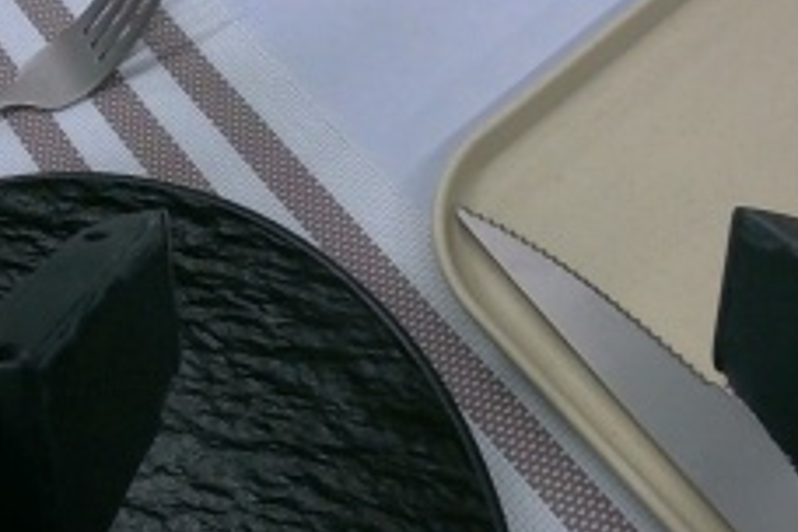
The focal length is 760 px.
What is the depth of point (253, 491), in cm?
16.0
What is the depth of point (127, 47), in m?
0.227
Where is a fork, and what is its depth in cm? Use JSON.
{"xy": [82, 54], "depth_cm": 22.9}
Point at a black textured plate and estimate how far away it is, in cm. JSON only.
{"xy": [313, 509], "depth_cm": 15.7}
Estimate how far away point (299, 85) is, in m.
0.220
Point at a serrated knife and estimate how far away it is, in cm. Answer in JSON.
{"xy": [701, 421], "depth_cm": 17.5}
